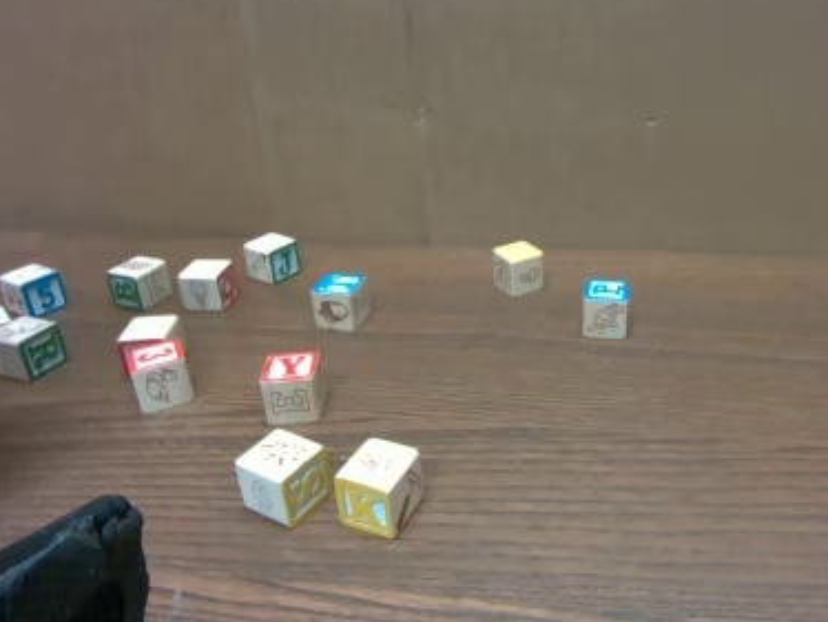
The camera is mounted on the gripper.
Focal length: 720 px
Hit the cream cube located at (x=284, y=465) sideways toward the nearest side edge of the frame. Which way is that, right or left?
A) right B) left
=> B
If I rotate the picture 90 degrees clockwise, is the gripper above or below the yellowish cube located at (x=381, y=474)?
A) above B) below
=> B
